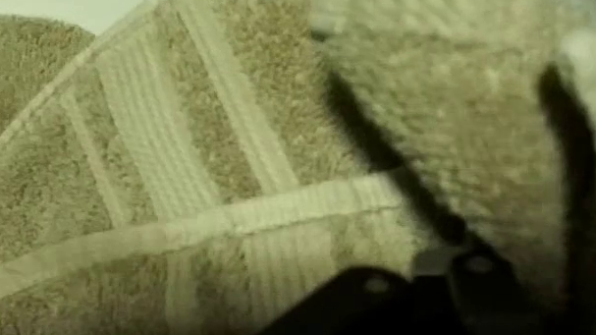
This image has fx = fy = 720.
Q1. please estimate depth for the spot at pixel [509, 299]
A1. It's roughly 0.114 m from the lens.

Q2. Tell me if the spot at pixel [13, 3] is beyond 0.2 m from the camera. True or false?
A2. true

Q3. Work out how far the spot at pixel [521, 315] is from the camera's viewpoint.
A3. Roughly 0.103 m from the viewpoint.

Q4. Where along the depth axis is the spot at pixel [494, 300], counting from the camera?
A4. Roughly 0.114 m.

Q5. So how far away from us is the spot at pixel [301, 307] in this picture?
A5. Roughly 0.115 m from the viewpoint.

Q6. Along the viewing direction, how far away is the spot at pixel [64, 2]?
A6. Roughly 0.317 m.

Q7. Tell me the distance from the viewpoint to the spot at pixel [380, 273].
A7. Approximately 0.123 m.

